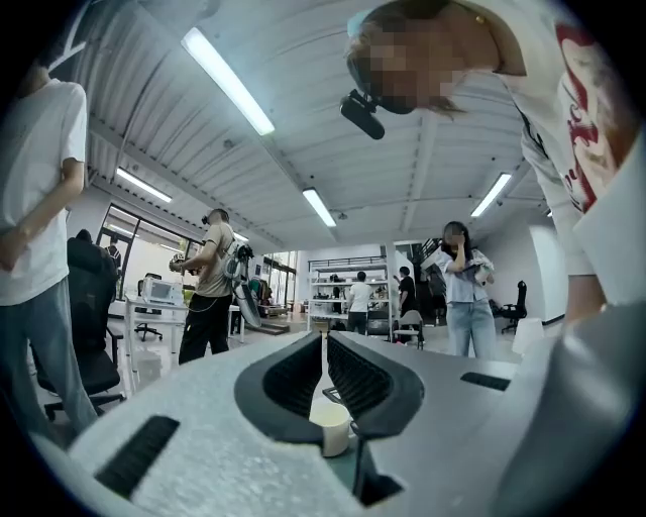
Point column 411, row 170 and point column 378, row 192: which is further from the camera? Point column 378, row 192, by depth.
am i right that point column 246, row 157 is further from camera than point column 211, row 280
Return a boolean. True
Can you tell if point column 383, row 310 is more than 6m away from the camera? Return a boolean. False
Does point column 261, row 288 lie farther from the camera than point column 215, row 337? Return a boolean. True
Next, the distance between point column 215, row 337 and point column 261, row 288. Close to 5.33m.
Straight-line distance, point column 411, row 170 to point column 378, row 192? I get 0.74m.
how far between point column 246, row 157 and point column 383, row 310 They're about 4.09m apart.
